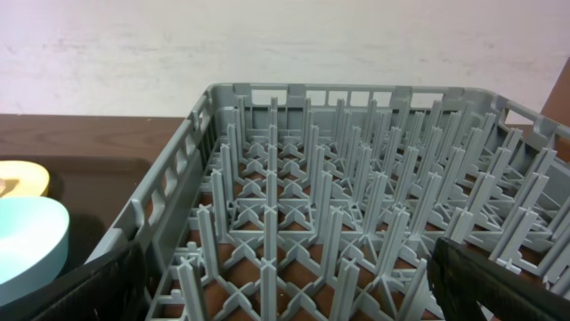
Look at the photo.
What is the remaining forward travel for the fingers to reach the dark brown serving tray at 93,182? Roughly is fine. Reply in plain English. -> 28 cm in the pointing direction.
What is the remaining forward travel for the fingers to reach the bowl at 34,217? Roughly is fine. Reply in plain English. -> Estimated 17 cm.
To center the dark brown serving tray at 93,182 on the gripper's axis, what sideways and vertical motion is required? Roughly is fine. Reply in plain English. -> It's 27 cm to the left and 13 cm down.
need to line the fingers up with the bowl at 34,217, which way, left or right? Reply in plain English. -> Left, as far as I can tell.
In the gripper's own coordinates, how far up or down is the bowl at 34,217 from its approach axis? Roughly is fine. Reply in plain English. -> The TCP, moving up or down in the end effector's frame to center on the bowl at 34,217, needs to go 11 cm down.
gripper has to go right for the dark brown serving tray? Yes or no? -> no
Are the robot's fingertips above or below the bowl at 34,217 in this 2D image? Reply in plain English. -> The robot's fingertips appear below the bowl at 34,217 in the 2D image.
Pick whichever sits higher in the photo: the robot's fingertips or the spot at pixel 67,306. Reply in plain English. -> In the photo, the robot's fingertips appear higher than the spot at pixel 67,306.
